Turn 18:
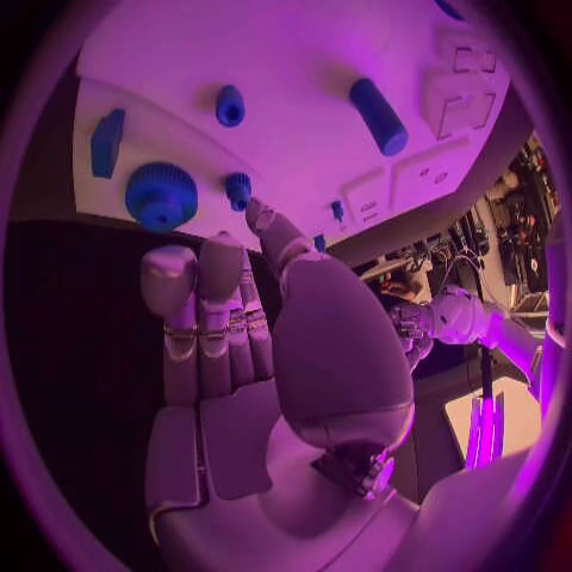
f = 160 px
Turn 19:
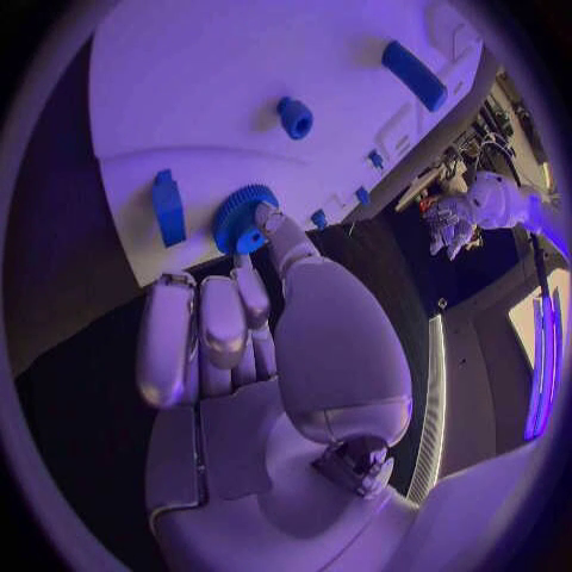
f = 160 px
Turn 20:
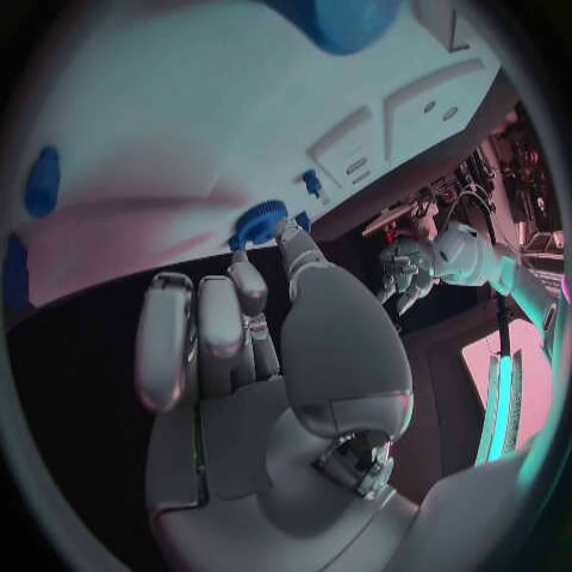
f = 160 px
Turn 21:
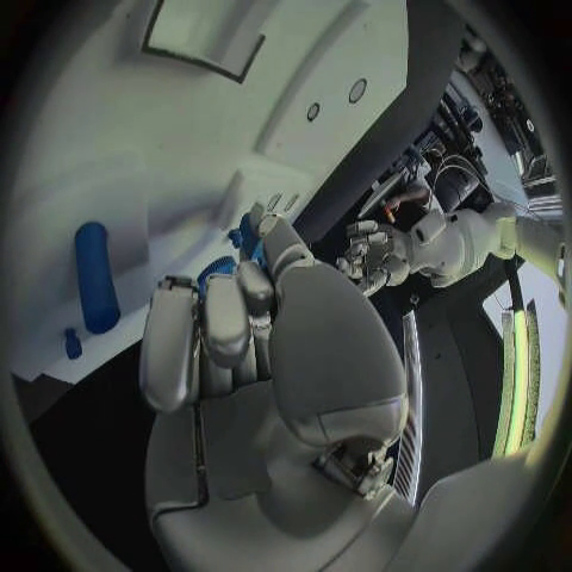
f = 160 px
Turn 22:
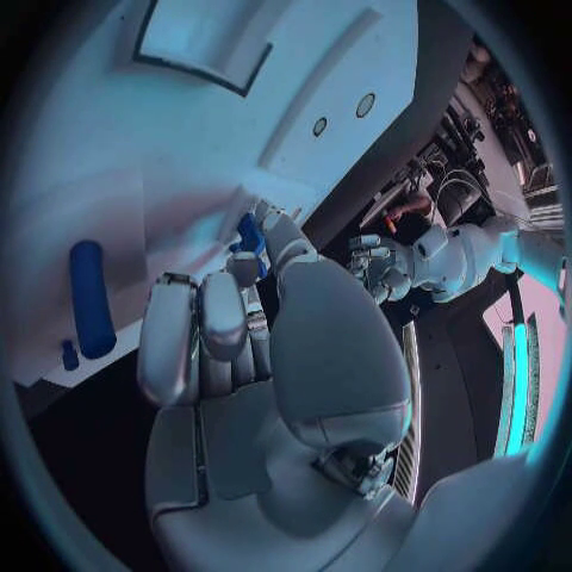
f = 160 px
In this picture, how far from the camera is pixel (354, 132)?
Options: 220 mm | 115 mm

115 mm

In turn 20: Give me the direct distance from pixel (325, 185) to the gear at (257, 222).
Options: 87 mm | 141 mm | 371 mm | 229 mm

87 mm

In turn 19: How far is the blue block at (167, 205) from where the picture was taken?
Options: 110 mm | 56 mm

56 mm

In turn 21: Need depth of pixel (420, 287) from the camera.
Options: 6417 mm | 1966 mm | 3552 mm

1966 mm

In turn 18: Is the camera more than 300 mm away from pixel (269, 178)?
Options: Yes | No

No

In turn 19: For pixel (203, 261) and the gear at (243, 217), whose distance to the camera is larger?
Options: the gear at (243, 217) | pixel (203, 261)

pixel (203, 261)

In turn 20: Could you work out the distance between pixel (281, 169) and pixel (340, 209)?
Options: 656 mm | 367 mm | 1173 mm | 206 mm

206 mm

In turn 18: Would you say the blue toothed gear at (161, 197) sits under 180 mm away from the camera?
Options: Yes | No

Yes

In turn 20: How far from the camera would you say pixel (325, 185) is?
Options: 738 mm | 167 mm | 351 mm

167 mm

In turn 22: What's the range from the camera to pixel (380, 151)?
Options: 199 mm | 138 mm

199 mm

